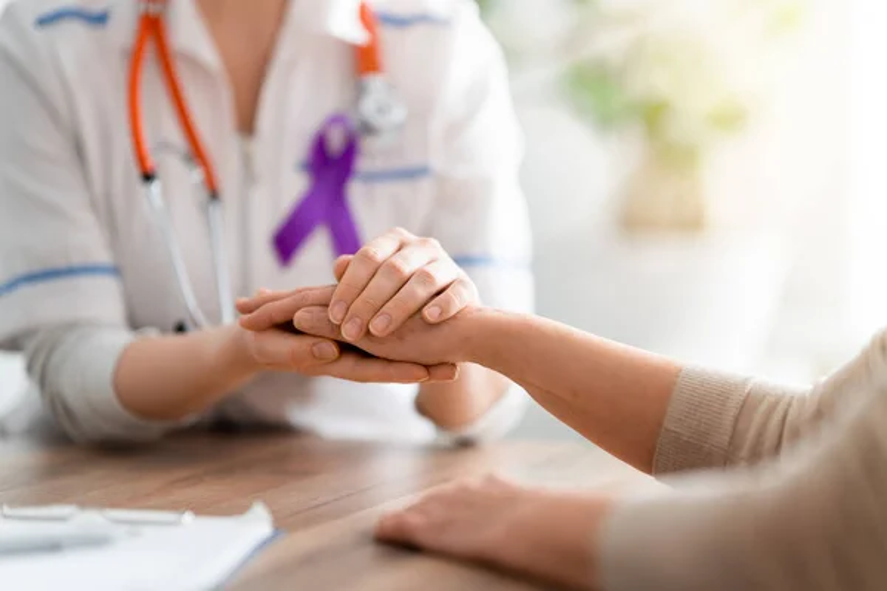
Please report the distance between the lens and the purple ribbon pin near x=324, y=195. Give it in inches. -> about 53.2 in
